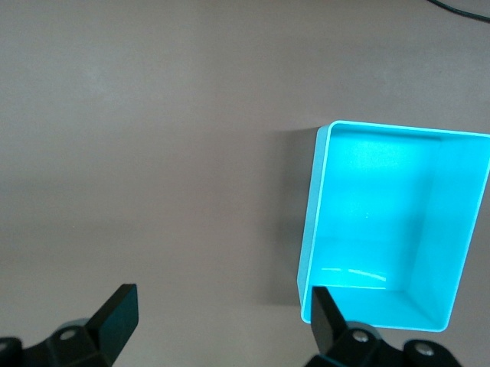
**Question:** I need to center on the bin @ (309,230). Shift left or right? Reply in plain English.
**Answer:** In the photo, the bin @ (309,230) is found to the right of the gripper.

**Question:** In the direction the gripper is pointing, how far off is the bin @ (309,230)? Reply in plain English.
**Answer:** The approach-axis offset between the TCP and the bin @ (309,230) is 0.310 metres.

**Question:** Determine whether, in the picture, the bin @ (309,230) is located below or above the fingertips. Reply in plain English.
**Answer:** The bin @ (309,230) appears above the fingertips in the picture.

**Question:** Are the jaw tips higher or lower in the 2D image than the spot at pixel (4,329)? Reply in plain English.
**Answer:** In the 2D image, the jaw tips appear higher than the spot at pixel (4,329).

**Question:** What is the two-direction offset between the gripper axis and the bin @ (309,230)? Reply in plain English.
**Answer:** The alignment correction needed for the bin @ (309,230) in the gripper's own frame is 0.115 metres to the right and 0.051 metres down.

